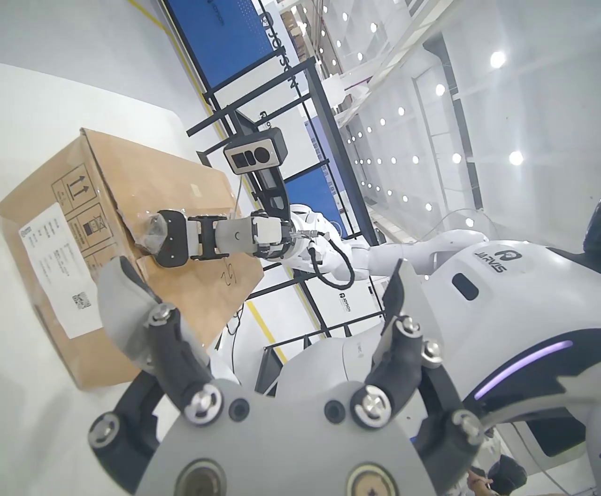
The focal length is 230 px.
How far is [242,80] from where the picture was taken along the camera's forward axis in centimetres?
268.1

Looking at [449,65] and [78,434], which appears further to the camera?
[449,65]

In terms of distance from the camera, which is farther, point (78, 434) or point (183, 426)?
point (78, 434)

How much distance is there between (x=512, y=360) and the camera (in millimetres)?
268

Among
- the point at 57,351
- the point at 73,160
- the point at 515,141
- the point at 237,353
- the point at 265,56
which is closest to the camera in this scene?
the point at 73,160

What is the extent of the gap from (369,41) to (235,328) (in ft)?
21.837

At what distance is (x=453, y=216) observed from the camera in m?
5.214

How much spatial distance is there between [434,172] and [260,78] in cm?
474.0

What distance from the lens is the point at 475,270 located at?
0.355 meters

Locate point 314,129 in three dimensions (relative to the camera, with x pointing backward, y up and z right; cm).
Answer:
(-284.4, 155.9, 35.1)

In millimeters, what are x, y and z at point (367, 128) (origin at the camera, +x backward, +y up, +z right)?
(-6492, 3623, 2365)

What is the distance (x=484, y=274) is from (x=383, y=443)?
0.404m

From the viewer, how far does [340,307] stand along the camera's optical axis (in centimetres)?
362.5

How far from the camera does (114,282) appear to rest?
80 mm

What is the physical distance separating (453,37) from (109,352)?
6.277 meters

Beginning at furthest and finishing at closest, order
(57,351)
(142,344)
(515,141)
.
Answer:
(515,141) → (57,351) → (142,344)

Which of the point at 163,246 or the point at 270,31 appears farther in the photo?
the point at 270,31

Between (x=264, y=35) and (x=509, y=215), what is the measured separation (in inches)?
209.82

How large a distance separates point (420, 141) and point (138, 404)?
22.297 ft

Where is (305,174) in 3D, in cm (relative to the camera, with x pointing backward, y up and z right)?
(-303.3, 103.8, 24.3)

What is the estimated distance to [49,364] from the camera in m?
0.223

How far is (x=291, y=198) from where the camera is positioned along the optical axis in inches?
125.61

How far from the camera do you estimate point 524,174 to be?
371.7cm
